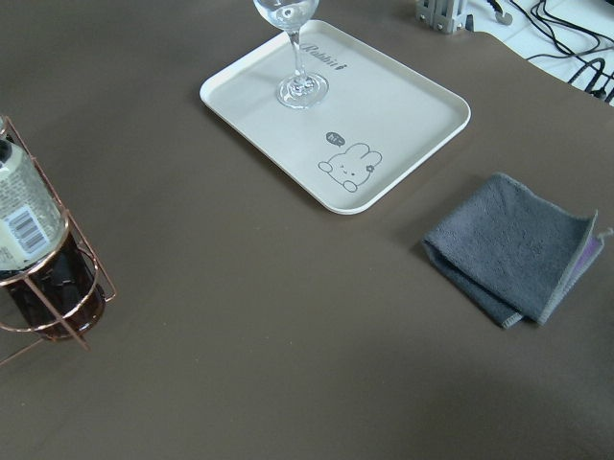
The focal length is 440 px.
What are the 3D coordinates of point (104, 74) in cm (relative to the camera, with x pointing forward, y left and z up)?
(67.0, 30.9, 23.4)

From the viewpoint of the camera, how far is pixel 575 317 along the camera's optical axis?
0.392 metres

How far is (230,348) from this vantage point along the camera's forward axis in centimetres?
41.5

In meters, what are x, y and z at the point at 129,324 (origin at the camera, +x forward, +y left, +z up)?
(0.440, 0.177, -0.095)

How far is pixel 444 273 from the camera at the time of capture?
0.426 metres

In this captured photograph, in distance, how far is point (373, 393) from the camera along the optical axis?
378mm

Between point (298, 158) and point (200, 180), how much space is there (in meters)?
0.120

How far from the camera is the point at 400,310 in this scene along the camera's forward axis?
0.415 m

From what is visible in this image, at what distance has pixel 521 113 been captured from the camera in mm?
526

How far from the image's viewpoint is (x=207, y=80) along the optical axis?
611mm

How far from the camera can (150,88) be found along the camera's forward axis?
0.638m

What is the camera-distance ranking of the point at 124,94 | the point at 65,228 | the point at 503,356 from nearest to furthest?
the point at 65,228 < the point at 503,356 < the point at 124,94

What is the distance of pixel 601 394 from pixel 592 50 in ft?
1.963

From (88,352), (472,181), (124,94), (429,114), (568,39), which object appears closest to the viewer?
(88,352)

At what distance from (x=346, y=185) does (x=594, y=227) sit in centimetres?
25.1

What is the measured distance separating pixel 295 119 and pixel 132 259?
25.9 cm

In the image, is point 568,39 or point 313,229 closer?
point 313,229

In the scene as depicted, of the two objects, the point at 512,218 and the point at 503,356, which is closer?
the point at 503,356

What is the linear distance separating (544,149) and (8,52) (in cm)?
82.8

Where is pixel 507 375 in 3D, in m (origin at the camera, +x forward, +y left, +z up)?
(0.373, -0.168, -0.124)

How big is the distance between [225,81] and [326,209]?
0.267 meters

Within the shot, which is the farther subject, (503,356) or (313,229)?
(313,229)

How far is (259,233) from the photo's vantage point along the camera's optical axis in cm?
48.0
